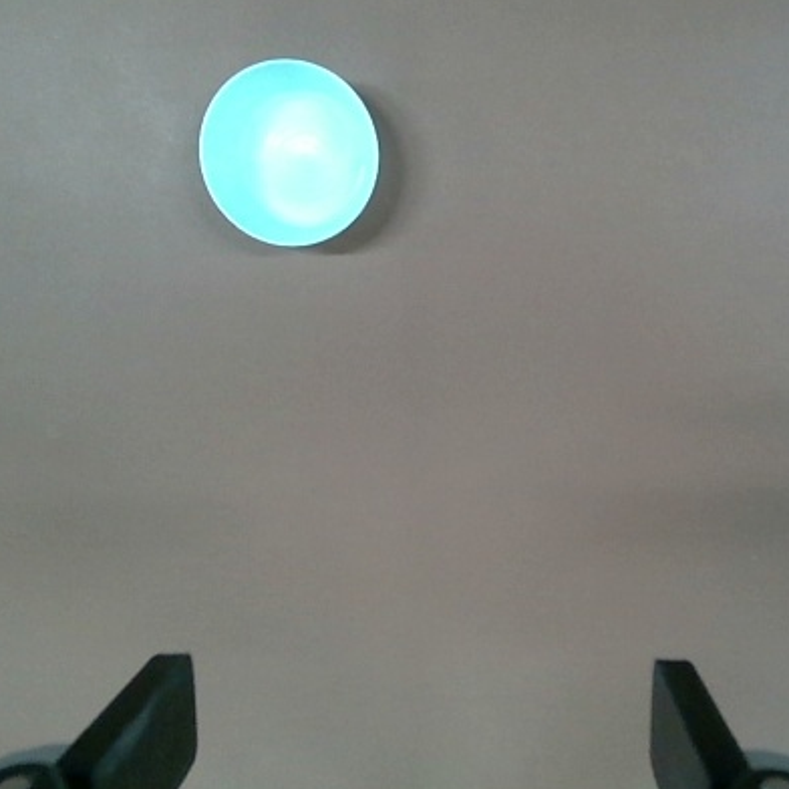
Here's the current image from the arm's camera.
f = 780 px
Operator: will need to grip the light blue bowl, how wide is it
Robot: 11.9 cm
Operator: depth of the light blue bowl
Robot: 54.4 cm
